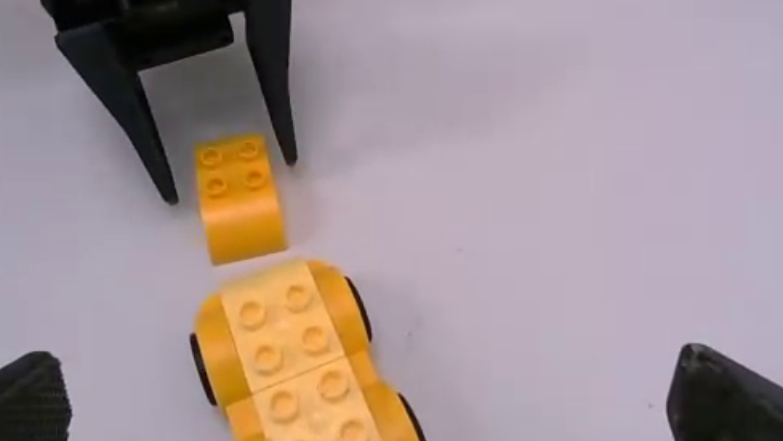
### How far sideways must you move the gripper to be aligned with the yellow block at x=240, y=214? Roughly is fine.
Best guess: 2in to the left.

